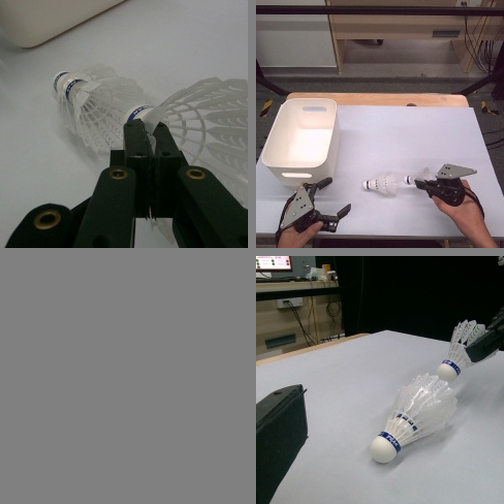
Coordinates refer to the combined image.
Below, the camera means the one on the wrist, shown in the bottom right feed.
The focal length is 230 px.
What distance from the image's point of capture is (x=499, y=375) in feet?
1.291

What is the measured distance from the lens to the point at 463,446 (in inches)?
9.27

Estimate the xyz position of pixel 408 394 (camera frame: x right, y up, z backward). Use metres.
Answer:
(0.032, -0.016, -0.250)

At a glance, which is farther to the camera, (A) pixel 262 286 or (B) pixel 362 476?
(A) pixel 262 286

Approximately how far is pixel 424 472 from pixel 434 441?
0.046 m

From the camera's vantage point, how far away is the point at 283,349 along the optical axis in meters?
1.572

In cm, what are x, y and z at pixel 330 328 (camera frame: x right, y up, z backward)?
(-39.3, 41.1, -180.7)

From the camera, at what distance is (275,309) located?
4.731 feet

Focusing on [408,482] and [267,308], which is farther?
[267,308]

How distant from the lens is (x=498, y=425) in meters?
0.265

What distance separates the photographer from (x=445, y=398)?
0.806 ft

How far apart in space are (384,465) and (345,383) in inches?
7.54

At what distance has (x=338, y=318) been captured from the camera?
1.822 metres

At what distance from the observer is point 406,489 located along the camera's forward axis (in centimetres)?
19.1

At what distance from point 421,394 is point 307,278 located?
1.873 metres

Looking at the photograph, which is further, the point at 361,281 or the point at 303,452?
the point at 361,281

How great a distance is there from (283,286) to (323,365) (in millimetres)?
1252
